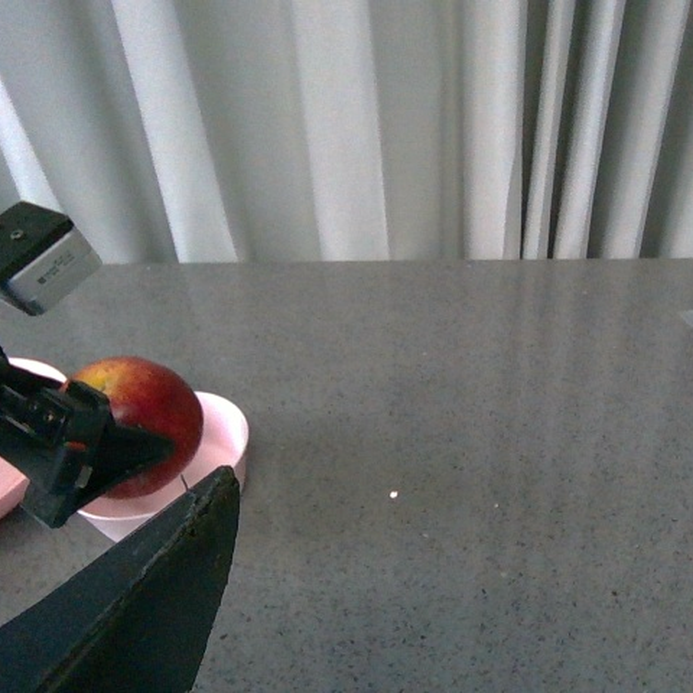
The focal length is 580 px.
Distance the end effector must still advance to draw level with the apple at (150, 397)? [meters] 0.194m along the approach axis.
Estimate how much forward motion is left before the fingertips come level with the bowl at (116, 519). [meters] Roughly 0.166m ahead of the tips.
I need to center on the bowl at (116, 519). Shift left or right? I'm going with left.
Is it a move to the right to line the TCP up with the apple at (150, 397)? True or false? False
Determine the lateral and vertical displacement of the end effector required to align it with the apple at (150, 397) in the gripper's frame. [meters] Shift 0.168m to the left and 0.116m down.
